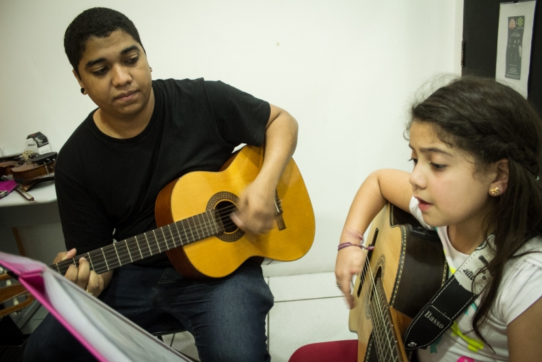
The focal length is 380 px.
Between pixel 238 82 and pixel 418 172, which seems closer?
pixel 418 172

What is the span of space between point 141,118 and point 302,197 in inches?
28.9

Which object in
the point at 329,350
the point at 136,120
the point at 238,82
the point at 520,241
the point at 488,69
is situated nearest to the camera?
the point at 520,241

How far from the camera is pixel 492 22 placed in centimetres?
169

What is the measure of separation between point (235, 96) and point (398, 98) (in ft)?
3.38

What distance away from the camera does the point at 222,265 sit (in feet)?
4.58

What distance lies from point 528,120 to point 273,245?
98cm

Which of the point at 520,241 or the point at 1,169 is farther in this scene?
the point at 1,169

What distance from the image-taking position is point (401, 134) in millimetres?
2211

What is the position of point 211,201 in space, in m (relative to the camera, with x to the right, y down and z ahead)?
(-0.22, 0.08, 1.43)

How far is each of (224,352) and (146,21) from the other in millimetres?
1643

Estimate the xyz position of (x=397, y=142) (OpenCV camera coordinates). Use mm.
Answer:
(740, -226, 2221)

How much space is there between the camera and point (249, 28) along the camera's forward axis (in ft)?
6.57

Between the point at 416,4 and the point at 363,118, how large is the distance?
634mm

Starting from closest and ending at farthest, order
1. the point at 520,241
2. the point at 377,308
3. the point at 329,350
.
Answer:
1. the point at 520,241
2. the point at 377,308
3. the point at 329,350

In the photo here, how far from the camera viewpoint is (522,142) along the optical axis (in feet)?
2.81

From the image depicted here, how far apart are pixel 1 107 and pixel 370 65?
2071 millimetres

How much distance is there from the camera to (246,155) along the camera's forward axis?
1591 mm

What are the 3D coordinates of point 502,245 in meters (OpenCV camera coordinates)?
(0.53, 0.15, 0.86)

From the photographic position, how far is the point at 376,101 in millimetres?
2139

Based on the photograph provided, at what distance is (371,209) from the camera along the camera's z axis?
4.42 feet

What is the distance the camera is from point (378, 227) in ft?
4.47

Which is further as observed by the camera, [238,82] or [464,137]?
[238,82]
